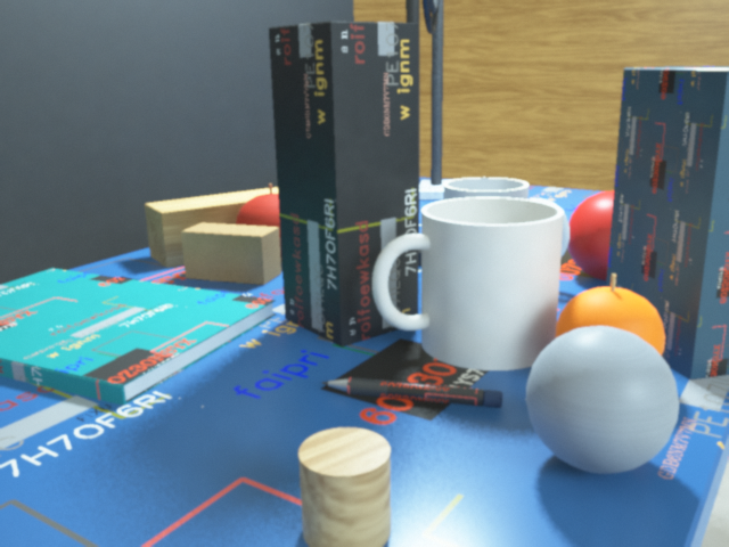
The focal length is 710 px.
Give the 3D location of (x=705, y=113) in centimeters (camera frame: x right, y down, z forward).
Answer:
(18.9, -8.9, 39.1)

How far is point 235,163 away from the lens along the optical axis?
3.313 feet

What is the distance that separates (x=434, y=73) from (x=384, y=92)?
54.2 centimetres

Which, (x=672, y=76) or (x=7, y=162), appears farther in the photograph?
(x=7, y=162)

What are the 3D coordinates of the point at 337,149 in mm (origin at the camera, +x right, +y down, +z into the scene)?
(-17, -78, 446)

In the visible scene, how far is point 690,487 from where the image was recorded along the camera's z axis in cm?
31.9

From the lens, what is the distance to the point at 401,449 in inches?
13.98

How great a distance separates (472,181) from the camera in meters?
0.632

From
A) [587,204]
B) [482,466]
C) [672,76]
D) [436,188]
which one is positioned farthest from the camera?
[436,188]

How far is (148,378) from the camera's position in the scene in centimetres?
42.7

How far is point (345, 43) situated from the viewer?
17.02 inches

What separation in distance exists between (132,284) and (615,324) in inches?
15.38

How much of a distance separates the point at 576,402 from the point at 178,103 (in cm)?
74.3

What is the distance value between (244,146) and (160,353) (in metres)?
0.620

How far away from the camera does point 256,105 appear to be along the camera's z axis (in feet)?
3.378

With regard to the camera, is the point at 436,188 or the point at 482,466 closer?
the point at 482,466

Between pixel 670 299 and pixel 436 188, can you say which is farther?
pixel 436 188

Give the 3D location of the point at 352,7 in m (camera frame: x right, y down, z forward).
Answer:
(-0.020, -0.448, 1.188)

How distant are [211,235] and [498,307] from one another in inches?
11.71

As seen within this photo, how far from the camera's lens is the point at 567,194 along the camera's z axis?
1009mm

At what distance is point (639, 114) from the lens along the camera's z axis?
17.66 inches

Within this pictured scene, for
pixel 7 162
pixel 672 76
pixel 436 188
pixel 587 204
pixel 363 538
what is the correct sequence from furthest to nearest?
1. pixel 436 188
2. pixel 7 162
3. pixel 587 204
4. pixel 672 76
5. pixel 363 538

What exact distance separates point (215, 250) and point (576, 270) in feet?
1.077
